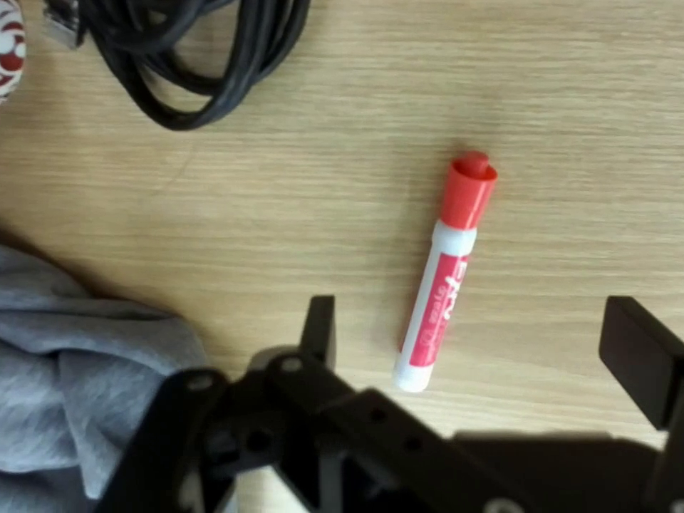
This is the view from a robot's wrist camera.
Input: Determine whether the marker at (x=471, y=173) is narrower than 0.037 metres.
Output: Yes.
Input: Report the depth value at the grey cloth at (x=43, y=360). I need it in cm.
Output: Depth: 21.2 centimetres.
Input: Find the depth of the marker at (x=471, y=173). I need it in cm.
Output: Close to 19.5 centimetres.
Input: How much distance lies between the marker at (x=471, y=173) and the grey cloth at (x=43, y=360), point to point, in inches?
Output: roughly 7.3 inches
